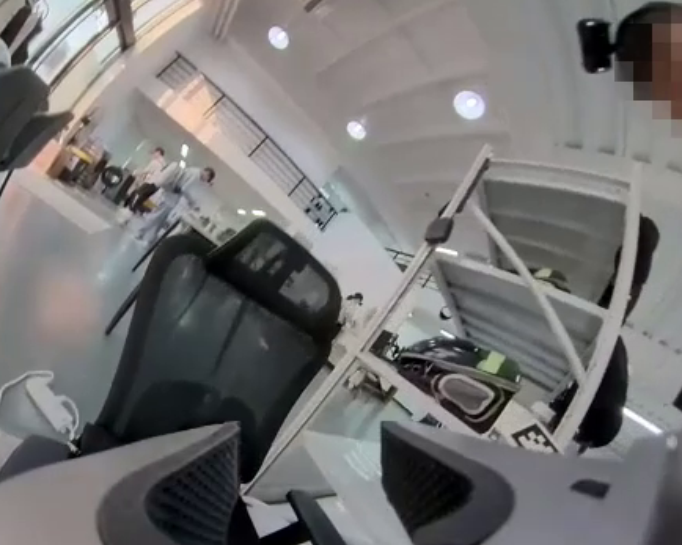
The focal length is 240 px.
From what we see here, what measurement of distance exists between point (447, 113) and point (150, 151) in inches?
237.66

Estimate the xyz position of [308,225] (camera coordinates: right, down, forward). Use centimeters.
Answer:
(-88.8, -133.9, 665.8)

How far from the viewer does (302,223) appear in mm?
6518

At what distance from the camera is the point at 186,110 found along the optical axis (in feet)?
13.618

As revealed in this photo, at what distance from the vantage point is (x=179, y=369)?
16.08 inches

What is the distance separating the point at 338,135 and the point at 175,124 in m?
3.992

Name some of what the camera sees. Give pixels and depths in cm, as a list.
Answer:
- chair (219,329): 47.8 cm

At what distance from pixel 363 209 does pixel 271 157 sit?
3107 mm

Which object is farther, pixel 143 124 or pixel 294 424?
pixel 143 124

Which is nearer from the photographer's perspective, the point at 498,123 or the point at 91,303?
the point at 91,303

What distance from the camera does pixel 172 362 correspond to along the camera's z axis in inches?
15.73

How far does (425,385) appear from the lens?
0.666 metres

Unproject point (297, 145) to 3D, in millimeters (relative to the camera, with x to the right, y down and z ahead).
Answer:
(-1038, -3308, 5820)

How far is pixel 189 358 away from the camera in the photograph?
16.75 inches

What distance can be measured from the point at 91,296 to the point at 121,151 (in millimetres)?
4873

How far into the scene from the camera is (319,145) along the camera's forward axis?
613.7 centimetres

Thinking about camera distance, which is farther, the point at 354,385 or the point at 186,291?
the point at 354,385

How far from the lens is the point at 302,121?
5676 millimetres
